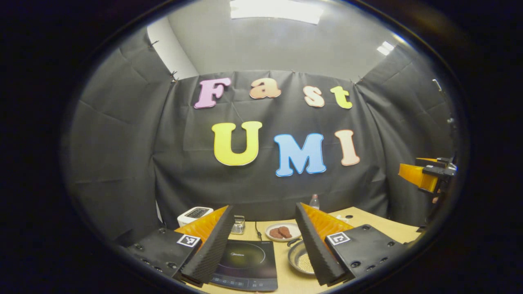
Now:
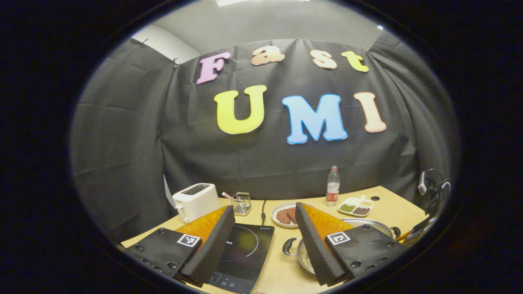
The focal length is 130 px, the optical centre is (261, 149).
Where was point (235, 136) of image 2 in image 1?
[230, 167]
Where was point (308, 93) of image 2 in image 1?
[296, 132]
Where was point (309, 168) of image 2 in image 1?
[293, 196]
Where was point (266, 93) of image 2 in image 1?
[261, 130]
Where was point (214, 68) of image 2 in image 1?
[213, 94]
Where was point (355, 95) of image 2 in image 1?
[336, 133]
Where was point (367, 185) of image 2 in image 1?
[342, 207]
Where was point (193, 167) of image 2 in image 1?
[187, 191]
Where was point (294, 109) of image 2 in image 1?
[283, 146]
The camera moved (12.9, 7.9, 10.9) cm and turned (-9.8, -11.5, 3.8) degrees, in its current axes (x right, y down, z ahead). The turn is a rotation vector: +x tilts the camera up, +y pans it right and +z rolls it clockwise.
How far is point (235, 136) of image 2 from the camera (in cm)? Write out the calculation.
In image 1: (230, 167)
Lens distortion: small
Without the rotation = (230, 167) rotated by (9.8, 11.5, -3.8) degrees = (257, 146)
Shift in x = 257 − 235 = 22 px
Pixels from centre = 257 − 261 = -4 px
Depth = (focal length × move right − pixels from centre × move ahead) ÷ shift = (130 × 12.9 − (-4) × 10.9) ÷ 22 = (1677 − (-43.6)) ÷ 22 = 1720.6 ÷ 22 = 78.2 cm
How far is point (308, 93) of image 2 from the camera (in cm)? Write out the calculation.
In image 1: (296, 132)
Lens distortion: too large to triangulate
Depth by eye ≈ 70.8 cm
